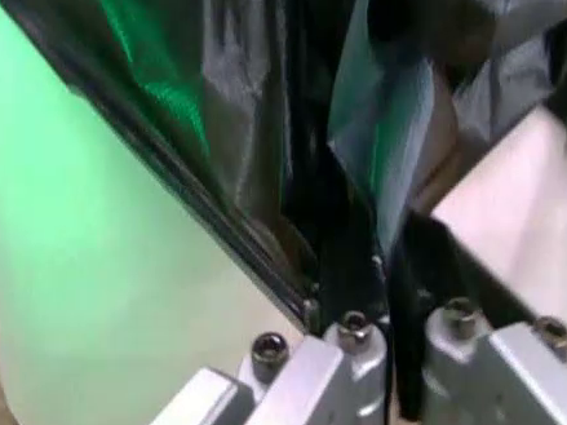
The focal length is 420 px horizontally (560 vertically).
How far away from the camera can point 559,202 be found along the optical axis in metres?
0.437

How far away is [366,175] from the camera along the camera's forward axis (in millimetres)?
116

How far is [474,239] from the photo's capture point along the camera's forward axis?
0.508m

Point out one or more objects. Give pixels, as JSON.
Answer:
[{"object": "bag", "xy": [230, 38]}, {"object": "bin", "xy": [89, 283]}]

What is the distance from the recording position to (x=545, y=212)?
44.8 centimetres

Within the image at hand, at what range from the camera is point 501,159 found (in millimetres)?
468

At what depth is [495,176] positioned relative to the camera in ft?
1.565

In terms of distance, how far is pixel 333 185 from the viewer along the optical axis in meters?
0.122
